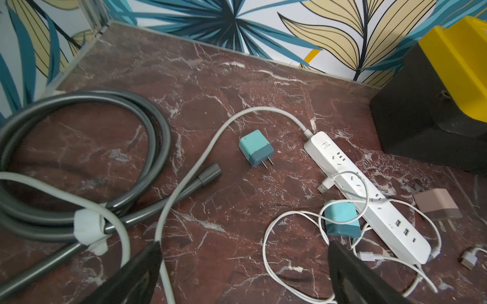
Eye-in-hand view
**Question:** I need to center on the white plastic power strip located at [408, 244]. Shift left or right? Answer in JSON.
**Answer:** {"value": "right"}

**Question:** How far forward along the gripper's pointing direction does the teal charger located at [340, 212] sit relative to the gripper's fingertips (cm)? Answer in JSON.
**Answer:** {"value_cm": 12.1}

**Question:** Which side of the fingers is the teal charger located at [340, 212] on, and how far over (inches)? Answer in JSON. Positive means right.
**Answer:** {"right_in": 5.6}

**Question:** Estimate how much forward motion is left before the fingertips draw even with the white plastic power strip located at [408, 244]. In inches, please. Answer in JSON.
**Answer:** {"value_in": 3.8}

